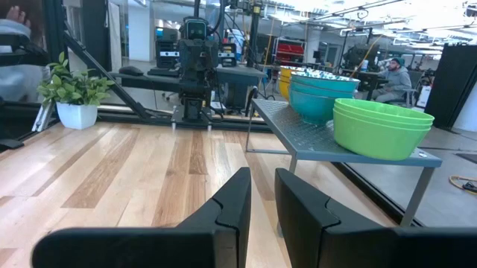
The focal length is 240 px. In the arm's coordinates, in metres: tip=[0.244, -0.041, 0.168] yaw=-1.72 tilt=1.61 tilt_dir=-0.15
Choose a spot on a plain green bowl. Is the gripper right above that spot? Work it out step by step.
Plain green bowl: at (384, 142)
Going straight down, the gripper lands: below the picture
Offset right in the picture ≈ 0.171 m
Offset up in the picture ≈ 0.178 m
Picture right, in the arm's axes = (cos(yaw), sin(yaw)) = (cos(-1.72), sin(-1.72)) = (-0.149, -0.989)
Picture up, in the arm's axes = (-sin(yaw), cos(yaw)) = (0.989, -0.149)
Move = offset right · picture right + offset up · picture up = 0.171 · (-0.149, -0.989) + 0.178 · (0.989, -0.149) = (0.151, -0.196) m
Goal = tip + move = (0.244, -0.041) + (0.151, -0.196) = (0.395, -0.237) m
Distance to move = √(0.151² + (-0.196)²) = 0.247 m
Lined up (within 0.02 m)? 0.247 ≥ 0.02, so no
